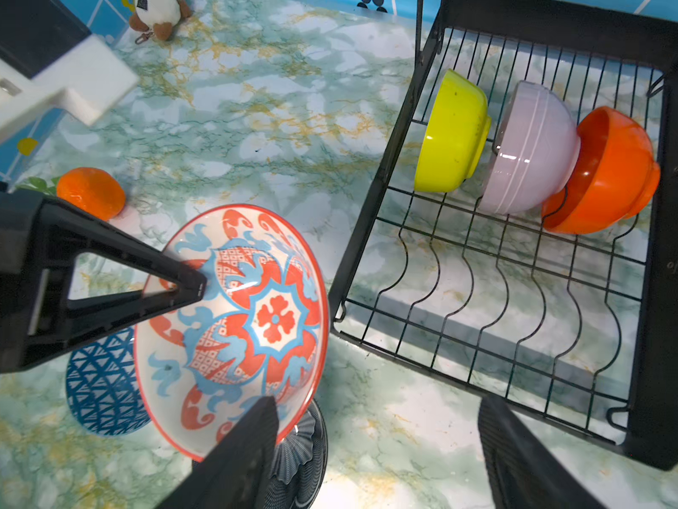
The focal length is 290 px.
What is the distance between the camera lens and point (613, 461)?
9.48 inches

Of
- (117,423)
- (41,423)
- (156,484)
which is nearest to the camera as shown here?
(117,423)

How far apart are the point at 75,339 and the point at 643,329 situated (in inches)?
16.48

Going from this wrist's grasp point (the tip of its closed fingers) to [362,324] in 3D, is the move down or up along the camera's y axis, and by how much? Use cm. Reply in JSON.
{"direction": "down", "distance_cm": 2.3}

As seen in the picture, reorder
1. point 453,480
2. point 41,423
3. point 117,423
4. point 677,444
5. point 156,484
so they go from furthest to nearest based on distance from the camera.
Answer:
point 41,423 → point 156,484 → point 117,423 → point 453,480 → point 677,444

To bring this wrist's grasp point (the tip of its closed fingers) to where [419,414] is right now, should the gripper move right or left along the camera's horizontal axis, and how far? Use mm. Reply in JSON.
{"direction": "right", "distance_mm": 71}

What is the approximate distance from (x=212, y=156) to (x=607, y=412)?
53.4 centimetres

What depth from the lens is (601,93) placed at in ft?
1.065

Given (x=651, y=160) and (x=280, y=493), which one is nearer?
(x=651, y=160)

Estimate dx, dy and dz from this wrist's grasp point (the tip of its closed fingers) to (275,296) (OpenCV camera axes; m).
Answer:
(-0.053, -0.022, 0.105)

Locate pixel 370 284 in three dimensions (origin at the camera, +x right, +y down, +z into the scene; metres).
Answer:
(0.039, 0.032, 0.324)

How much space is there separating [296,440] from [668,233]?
0.397 meters

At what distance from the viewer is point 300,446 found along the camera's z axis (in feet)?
0.898

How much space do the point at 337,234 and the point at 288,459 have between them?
219mm

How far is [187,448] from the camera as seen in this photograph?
158mm

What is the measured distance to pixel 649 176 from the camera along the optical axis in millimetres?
204

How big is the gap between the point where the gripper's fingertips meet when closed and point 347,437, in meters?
0.229

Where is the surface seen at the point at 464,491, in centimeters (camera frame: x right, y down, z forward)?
(11.8, 20.8, 25.8)

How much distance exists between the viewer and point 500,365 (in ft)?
0.915

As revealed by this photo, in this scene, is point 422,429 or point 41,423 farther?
point 41,423

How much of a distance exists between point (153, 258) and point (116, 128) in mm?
408

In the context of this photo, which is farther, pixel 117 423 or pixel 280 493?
pixel 117 423

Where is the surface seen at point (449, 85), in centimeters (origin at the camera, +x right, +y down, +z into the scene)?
(9.8, -13.8, 23.8)

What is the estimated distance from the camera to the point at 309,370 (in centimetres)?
15.8

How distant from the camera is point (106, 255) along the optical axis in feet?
0.491

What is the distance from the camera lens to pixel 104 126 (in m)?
0.463

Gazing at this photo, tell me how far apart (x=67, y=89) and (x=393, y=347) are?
289 mm
